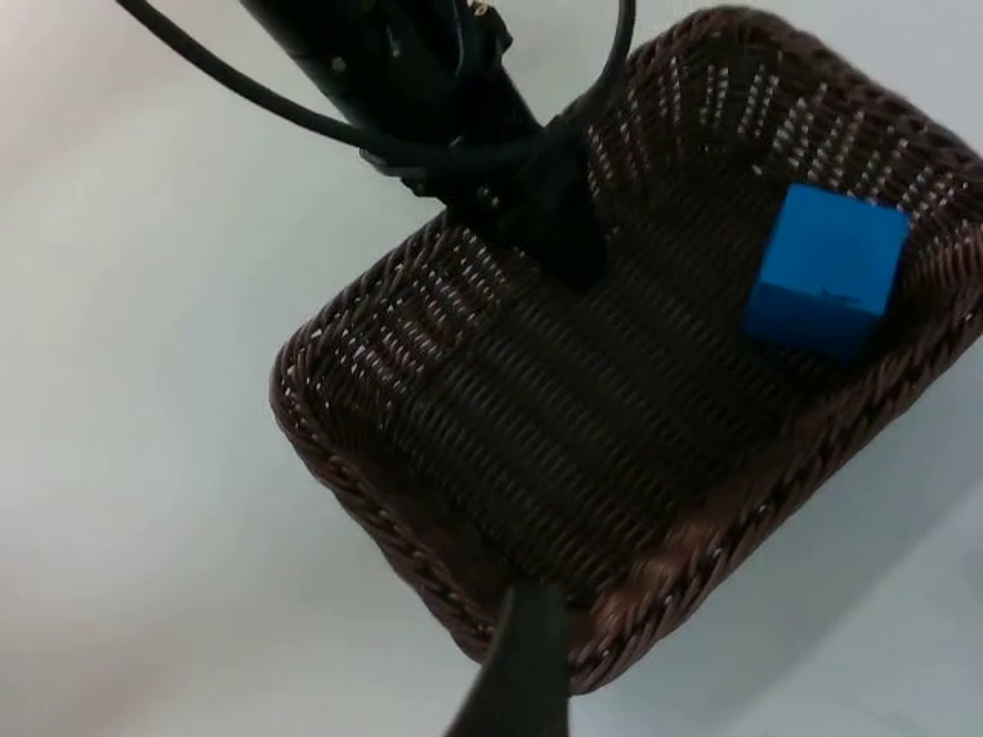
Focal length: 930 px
Operator: From this photo, how wide is the small blue block at pixel (820, 292)? Report lengths in cm. Round it. Use a full sentence.
Robot: The span of the small blue block at pixel (820, 292) from edge to edge is 5 centimetres.
